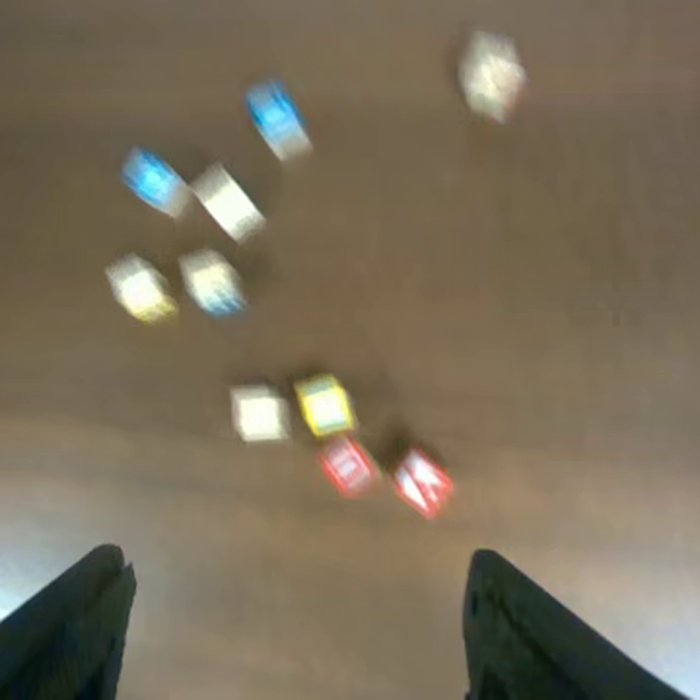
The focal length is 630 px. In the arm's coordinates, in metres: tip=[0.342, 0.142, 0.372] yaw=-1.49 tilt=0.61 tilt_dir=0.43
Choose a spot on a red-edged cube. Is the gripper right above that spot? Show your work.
Red-edged cube: pixel (424, 485)
Going straight down, the gripper lands at: (413, 467)
Error right in the image ~ 0.008 m
Error up in the image ~ -0.012 m
Image right, in the arm's axes = (cos(yaw), sin(yaw)) = (cos(-1.49), sin(-1.49)) = (0.081, -0.997)
Image up, in the arm's axes = (-sin(yaw), cos(yaw)) = (0.997, 0.081)
Move = error right * image right + error up * image up = 0.008 * (0.081, -0.997) + (-0.012) * (0.997, 0.081) = (-0.011, -0.009) m
Goal = tip + move = (0.342, 0.142) + (-0.011, -0.009) = (0.331, 0.133) m
Distance to move = sqrt((-0.011)**2 + (-0.009)**2) = 0.014 m
Lined up (within 0.02 m)? 0.014 < 0.02, so yes
